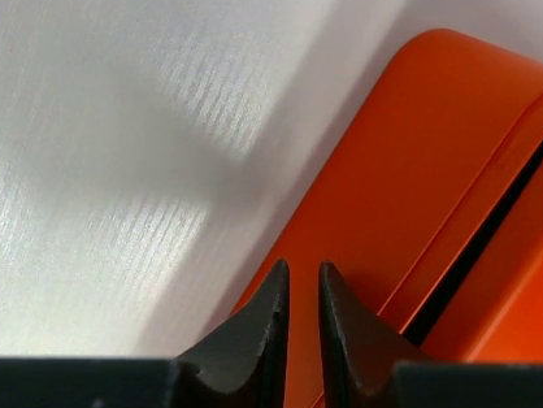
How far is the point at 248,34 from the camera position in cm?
13.6

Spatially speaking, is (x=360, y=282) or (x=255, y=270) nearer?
(x=360, y=282)

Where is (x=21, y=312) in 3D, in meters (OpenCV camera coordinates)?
(-0.070, 0.030, 0.147)

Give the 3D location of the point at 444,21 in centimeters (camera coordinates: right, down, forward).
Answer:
(5.6, -5.9, 16.2)

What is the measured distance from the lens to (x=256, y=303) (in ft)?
0.358

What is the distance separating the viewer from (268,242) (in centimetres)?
17.5

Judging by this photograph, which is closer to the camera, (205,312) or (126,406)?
(126,406)

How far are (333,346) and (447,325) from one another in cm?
4.7

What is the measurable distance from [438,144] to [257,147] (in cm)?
5.3

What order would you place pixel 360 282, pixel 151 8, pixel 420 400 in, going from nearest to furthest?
pixel 420 400
pixel 151 8
pixel 360 282

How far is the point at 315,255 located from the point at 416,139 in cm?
4.7

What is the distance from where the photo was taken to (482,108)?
133 mm

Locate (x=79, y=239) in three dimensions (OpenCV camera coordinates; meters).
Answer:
(-0.052, 0.010, 0.144)

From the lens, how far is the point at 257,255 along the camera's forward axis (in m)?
0.176

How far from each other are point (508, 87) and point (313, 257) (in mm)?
75

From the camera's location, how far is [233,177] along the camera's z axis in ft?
0.511

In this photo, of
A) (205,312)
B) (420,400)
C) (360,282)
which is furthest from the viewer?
(205,312)

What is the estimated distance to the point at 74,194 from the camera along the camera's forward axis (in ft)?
0.450

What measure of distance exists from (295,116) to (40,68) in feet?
0.227

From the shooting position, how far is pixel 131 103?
132 mm

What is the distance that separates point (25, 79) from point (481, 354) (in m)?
0.126

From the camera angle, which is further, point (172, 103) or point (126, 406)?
point (172, 103)

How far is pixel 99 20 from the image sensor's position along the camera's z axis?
119 millimetres
